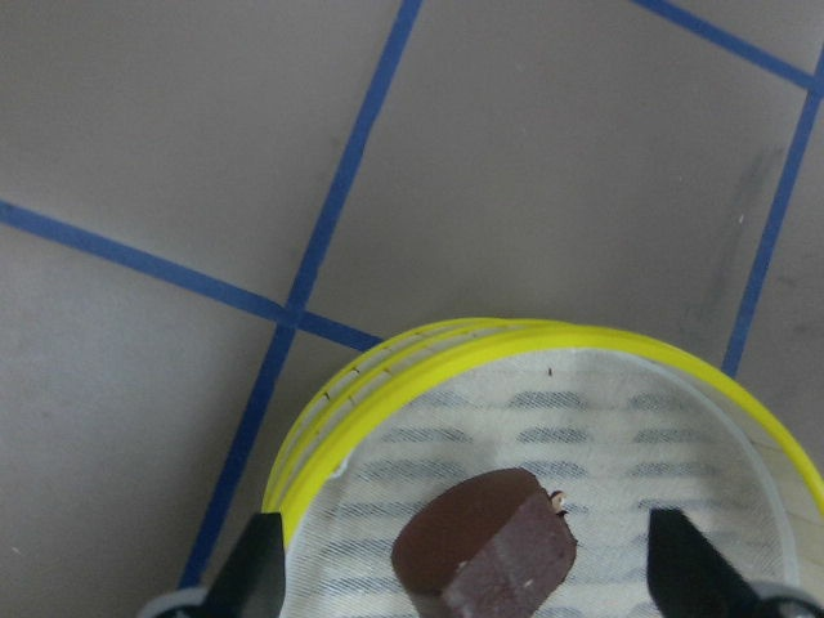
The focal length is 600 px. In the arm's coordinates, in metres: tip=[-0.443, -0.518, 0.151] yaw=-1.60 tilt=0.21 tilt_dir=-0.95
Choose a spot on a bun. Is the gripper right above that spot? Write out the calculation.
Bun: at (488, 547)
Going straight down, the gripper lands at: (417, 465)
Error right in the picture ≈ 0.018 m
Error up in the picture ≈ -0.020 m
Picture right, in the arm's axes = (cos(yaw), sin(yaw)) = (cos(-1.60), sin(-1.60)) = (-0.029, -1.000)
Picture up, in the arm's axes = (-sin(yaw), cos(yaw)) = (1.000, -0.029)
Move = error right × picture right + error up × picture up = 0.018 × (-0.029, -1.000) + (-0.020) × (1.000, -0.029) = (-0.021, -0.017) m
Target = tip + move = (-0.443, -0.518) + (-0.021, -0.017) = (-0.464, -0.535) m
Distance to move = √((-0.021)² + (-0.017)²) = 0.027 m
Lined up (within 0.02 m)? 0.027 ≥ 0.02, so no
